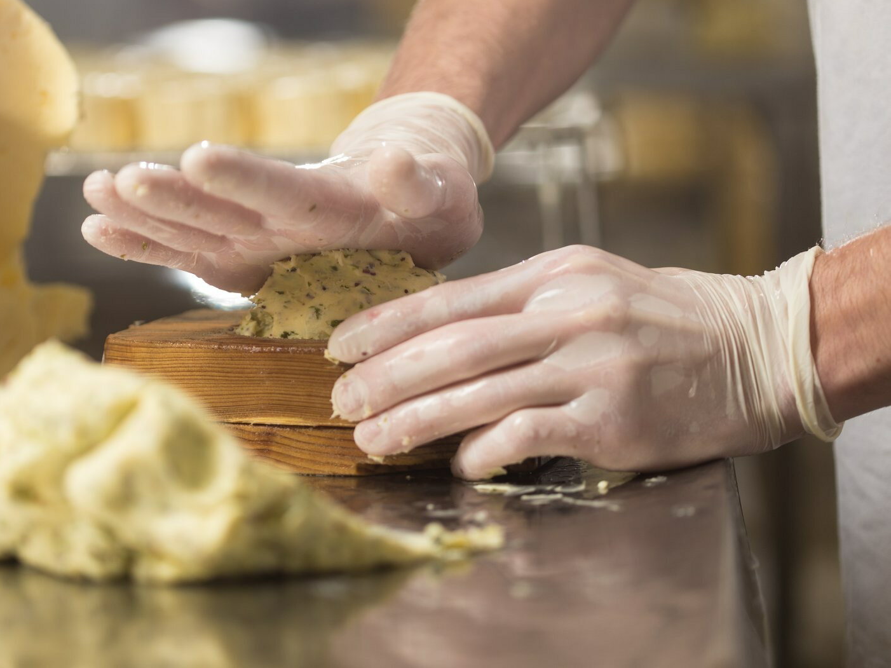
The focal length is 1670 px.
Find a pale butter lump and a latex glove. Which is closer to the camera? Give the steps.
Pale butter lump: at (145, 487), depth ≈ 50.8 cm
Latex glove: at (584, 364), depth ≈ 62.1 cm
Comparison: 50.8 < 62.1
Closer: pale butter lump
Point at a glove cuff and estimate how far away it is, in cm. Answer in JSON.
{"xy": [801, 342], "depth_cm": 64.5}
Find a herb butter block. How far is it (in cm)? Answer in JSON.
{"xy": [329, 292], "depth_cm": 68.5}
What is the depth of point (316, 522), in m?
0.522
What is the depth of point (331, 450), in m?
0.661
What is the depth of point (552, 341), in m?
0.625
